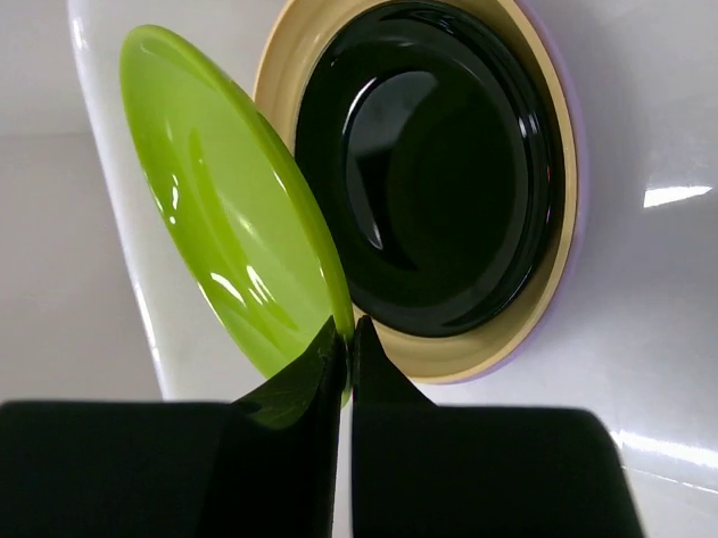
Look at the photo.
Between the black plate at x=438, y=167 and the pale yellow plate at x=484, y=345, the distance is 0.081 metres.
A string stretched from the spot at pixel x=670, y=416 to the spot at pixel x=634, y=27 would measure 0.140 metres.
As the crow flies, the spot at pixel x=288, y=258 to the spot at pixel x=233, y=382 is 0.134 metres.
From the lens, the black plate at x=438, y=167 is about 0.201 metres away.
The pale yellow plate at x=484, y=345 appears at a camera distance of 0.191 metres.
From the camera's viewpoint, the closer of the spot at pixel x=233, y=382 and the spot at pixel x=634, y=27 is the spot at pixel x=634, y=27.
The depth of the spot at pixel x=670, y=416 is 0.164 metres.
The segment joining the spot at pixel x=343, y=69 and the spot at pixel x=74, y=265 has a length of 0.574 metres.
